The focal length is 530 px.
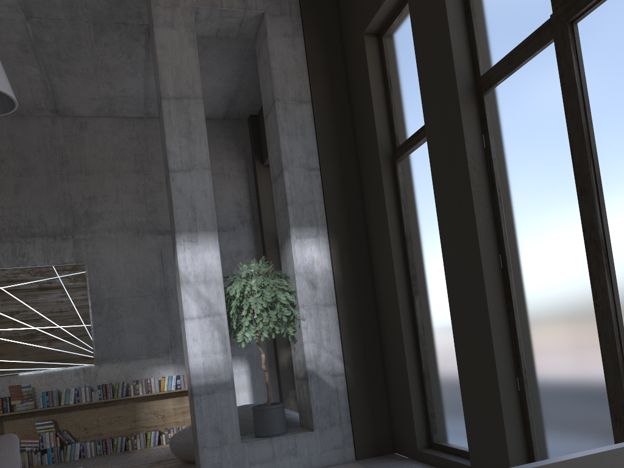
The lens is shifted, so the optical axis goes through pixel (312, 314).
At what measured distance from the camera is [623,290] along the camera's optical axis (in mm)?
3041

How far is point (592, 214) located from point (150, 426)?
6836 mm

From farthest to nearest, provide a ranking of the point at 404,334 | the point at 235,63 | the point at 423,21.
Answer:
the point at 235,63 > the point at 404,334 > the point at 423,21

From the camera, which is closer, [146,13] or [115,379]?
[146,13]

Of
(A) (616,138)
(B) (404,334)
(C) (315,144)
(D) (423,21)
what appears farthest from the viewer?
(C) (315,144)

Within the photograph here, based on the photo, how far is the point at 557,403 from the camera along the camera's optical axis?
11.8 ft

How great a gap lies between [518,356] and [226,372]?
2.65m

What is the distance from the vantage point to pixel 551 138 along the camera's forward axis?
11.3ft

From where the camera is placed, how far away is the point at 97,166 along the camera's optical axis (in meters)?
8.21

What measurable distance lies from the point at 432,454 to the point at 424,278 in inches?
64.2

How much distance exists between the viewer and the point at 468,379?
4216mm

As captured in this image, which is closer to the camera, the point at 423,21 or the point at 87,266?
the point at 423,21

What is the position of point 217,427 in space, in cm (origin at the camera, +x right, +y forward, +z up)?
(-89, 507, -107)

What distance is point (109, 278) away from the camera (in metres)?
8.11

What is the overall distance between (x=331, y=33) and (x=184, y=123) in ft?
6.43

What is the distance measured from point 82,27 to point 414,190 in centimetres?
427

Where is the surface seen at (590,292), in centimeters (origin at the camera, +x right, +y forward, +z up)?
(170, 326, 13)

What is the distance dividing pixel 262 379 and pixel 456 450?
448 centimetres

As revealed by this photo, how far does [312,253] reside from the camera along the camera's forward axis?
552 centimetres

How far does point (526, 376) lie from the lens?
387cm

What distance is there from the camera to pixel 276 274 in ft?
18.4

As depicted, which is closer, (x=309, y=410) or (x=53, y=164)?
(x=309, y=410)

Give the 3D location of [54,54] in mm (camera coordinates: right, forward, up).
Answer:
(-3151, 6540, 3182)
